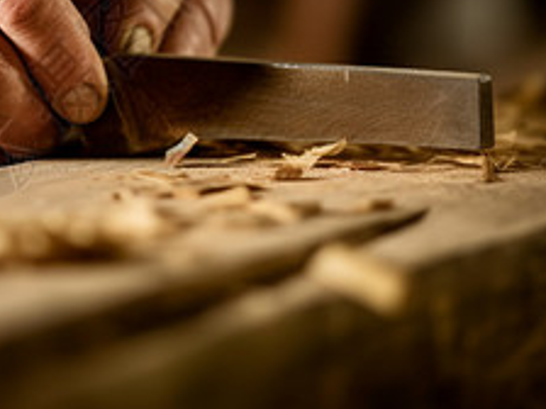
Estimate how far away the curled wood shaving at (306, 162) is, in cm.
72.2
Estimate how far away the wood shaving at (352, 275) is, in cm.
59.7
